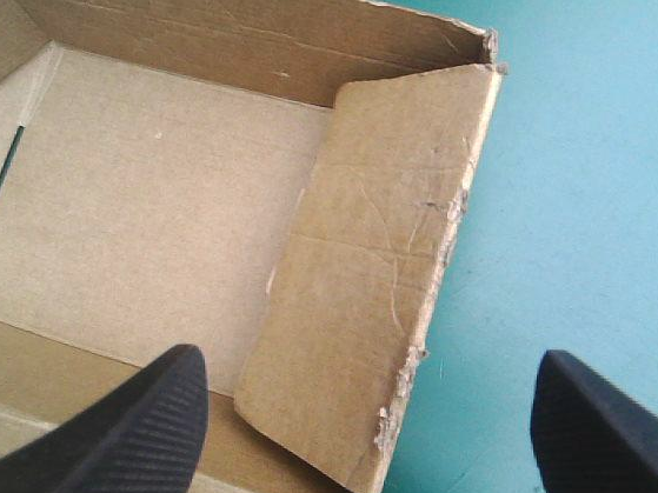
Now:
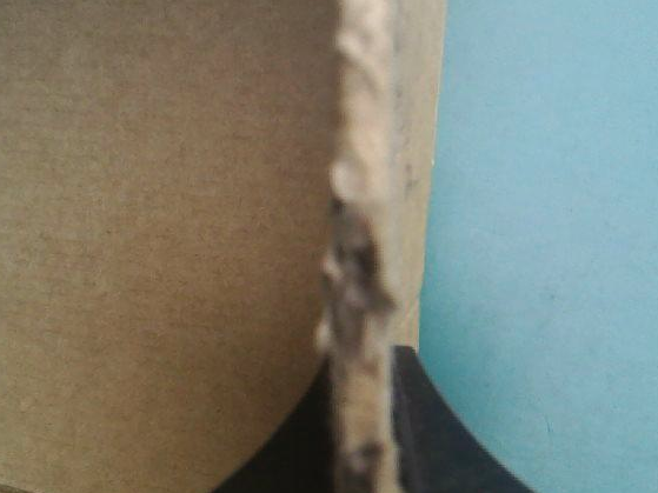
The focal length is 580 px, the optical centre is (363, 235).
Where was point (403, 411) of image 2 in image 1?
on the gripper
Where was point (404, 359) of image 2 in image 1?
on the gripper
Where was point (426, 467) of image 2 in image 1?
on the gripper
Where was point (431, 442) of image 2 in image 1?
on the gripper
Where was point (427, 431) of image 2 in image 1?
on the gripper
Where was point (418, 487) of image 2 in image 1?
on the gripper
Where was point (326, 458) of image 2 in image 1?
on the gripper
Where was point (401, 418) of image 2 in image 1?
on the gripper
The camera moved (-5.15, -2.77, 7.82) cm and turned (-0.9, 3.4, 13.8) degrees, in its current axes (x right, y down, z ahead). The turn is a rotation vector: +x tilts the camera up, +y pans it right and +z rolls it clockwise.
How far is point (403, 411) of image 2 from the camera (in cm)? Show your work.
Match in image 1: it moves with the camera, so can't triangulate
Depth by eye ~ 9.2 cm
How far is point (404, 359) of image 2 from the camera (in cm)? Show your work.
Match in image 1: it moves with the camera, so can't triangulate
Depth by eye ~ 11.2 cm
